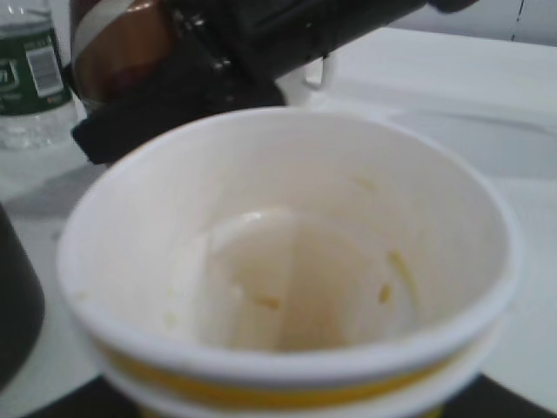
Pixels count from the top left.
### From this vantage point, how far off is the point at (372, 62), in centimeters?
50.1

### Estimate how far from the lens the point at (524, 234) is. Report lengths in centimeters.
22.9

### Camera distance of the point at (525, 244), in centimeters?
22.3

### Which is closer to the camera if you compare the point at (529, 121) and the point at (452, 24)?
point at (529, 121)

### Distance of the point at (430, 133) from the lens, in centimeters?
34.6

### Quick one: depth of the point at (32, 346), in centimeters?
16.2

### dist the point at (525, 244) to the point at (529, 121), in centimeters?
18.4

